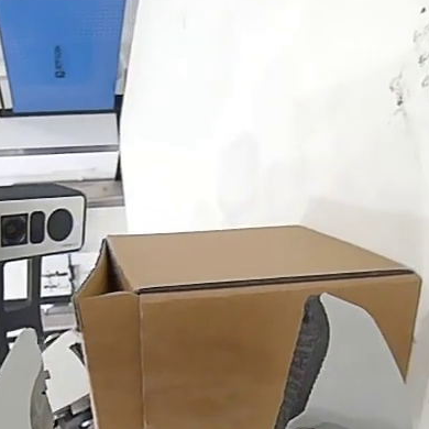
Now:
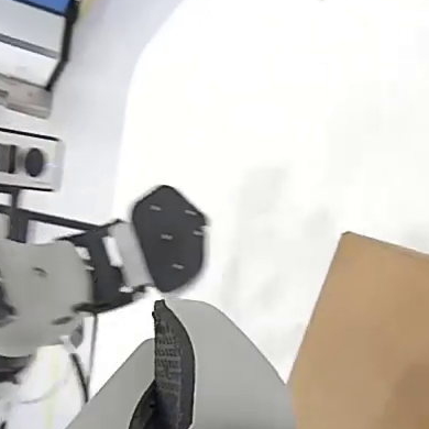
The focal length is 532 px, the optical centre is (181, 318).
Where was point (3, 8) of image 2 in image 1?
[62, 124]
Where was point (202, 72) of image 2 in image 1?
[149, 125]
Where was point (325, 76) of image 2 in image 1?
[200, 92]
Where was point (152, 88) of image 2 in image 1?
[131, 153]
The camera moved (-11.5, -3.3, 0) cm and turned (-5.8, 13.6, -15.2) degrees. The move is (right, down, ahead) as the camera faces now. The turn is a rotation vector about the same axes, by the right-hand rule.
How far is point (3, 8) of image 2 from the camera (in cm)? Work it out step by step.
In image 1: (62, 124)
Lens distortion: too large to triangulate
Depth ≈ 340.5 cm
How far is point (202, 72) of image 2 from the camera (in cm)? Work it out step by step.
In image 1: (149, 125)
Lens distortion: small
With the camera's turn undone = (149, 125) rotated by (5.8, -13.6, 15.2) degrees = (80, 35)
Disparity in x = 80 - 202 = -122 px
Pixels from centre = 80 - 181 = -101 px
Depth = (focal length × move right - pixels from centre × move ahead) / disparity = (532 × (-11.5) - (-101) × 0) / (-122) = (-6118 - 0) / (-122) = -6118 / (-122) = 50.1 cm
